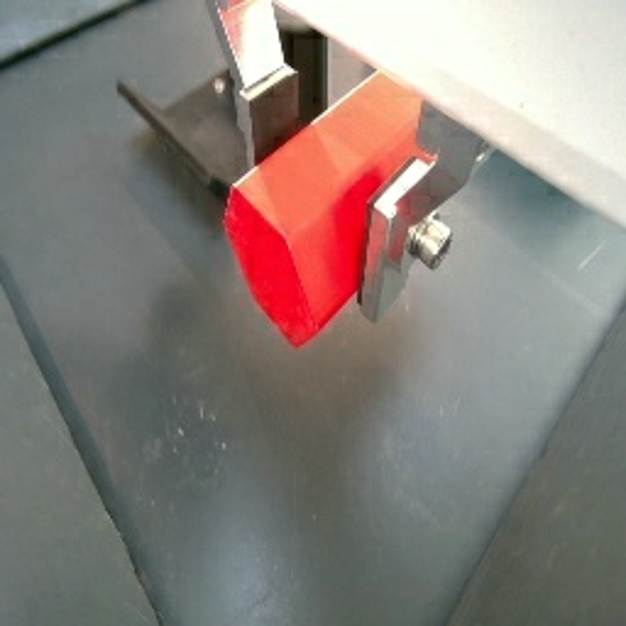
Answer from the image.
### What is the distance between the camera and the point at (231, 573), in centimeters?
17

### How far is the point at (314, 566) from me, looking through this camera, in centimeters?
17

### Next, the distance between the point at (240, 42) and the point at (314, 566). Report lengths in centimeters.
16

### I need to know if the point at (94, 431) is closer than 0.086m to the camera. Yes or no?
no

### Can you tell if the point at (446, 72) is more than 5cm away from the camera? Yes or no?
yes

